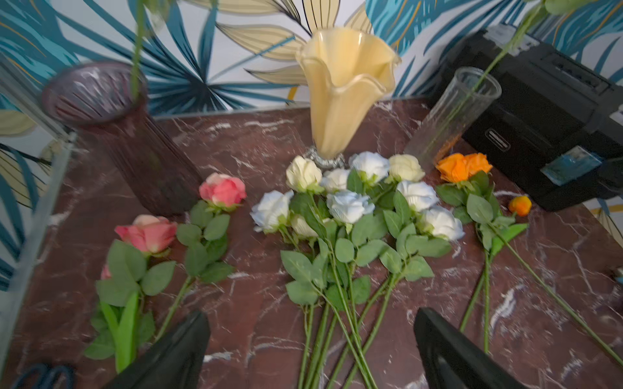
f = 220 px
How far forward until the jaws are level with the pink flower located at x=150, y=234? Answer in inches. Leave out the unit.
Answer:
8.2
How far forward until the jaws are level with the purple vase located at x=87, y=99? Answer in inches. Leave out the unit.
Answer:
8.4
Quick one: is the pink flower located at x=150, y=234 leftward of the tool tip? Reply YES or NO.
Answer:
YES
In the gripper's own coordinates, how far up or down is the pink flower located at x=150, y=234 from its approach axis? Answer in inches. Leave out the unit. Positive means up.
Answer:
-4.5
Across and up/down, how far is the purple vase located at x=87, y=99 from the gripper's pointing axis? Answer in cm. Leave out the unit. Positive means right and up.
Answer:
-26.3, 6.5
